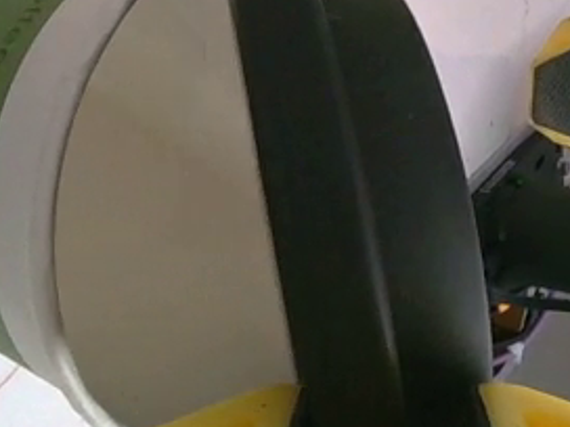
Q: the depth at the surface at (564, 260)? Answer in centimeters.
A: 44.9 cm
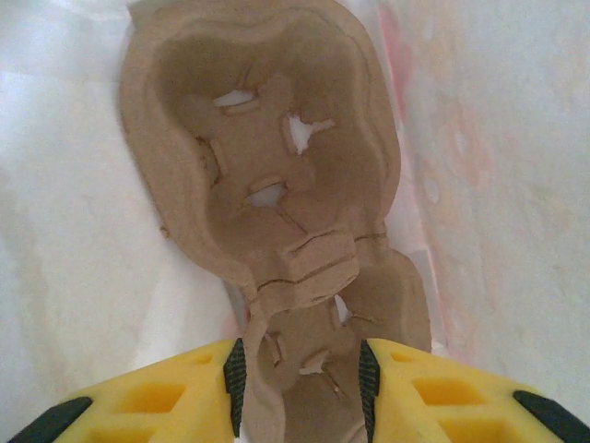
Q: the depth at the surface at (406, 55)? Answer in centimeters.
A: 18.7 cm
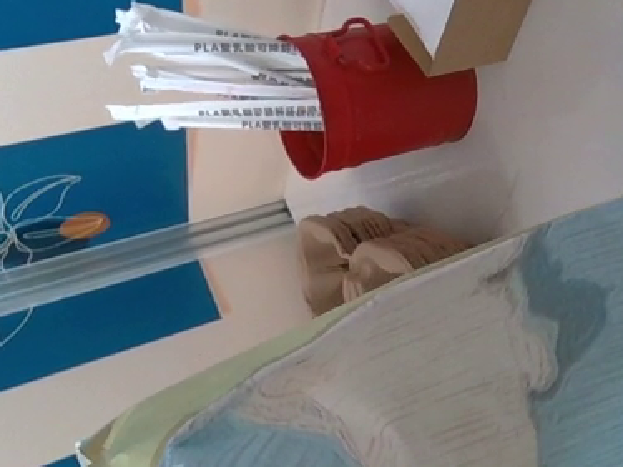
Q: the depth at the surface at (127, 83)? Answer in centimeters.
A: 67.6 cm
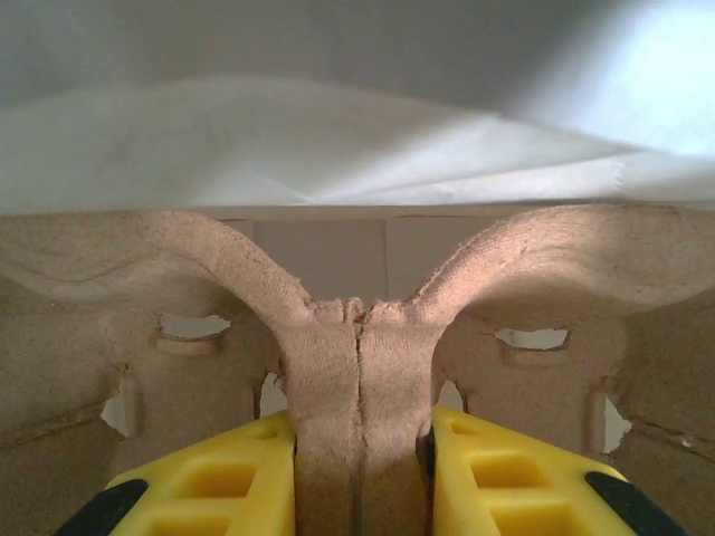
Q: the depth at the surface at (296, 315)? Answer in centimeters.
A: 7.2 cm
